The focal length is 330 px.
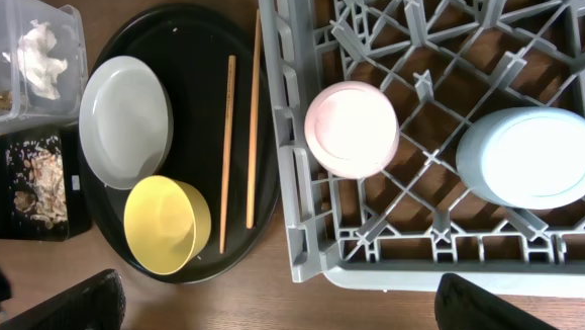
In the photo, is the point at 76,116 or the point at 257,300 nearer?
the point at 257,300

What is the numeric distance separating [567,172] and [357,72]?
0.194 m

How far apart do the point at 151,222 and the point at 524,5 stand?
46.4 cm

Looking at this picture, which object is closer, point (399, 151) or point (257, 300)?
point (399, 151)

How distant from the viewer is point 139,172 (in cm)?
46.4

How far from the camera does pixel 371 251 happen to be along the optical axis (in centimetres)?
32.5

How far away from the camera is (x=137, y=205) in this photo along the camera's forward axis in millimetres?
419

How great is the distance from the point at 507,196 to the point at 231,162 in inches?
11.36

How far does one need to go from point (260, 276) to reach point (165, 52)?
1.068ft

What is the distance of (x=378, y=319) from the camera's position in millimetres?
339

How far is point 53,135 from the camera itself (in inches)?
21.86

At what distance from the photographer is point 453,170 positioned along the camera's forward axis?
29.7cm

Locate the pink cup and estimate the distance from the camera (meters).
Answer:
(351, 130), 0.209 meters

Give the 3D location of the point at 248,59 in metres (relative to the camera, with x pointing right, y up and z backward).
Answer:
(-0.053, 0.125, -0.388)

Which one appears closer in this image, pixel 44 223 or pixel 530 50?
pixel 530 50

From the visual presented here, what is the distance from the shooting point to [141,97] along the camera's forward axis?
462 mm

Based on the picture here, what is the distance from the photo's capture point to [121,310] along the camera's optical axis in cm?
9.3

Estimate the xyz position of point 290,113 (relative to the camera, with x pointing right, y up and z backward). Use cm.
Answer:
(-0.2, 4.3, -27.7)
